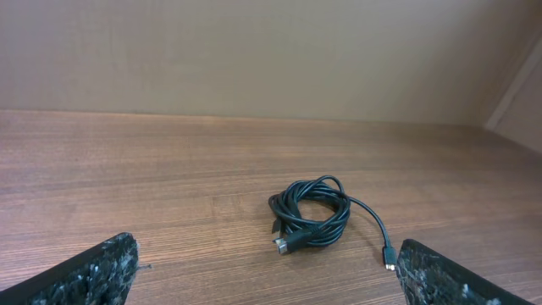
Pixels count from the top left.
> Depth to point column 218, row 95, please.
approx. 0.611 m
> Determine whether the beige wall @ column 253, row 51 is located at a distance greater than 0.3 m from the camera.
yes
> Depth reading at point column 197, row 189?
approx. 0.397 m
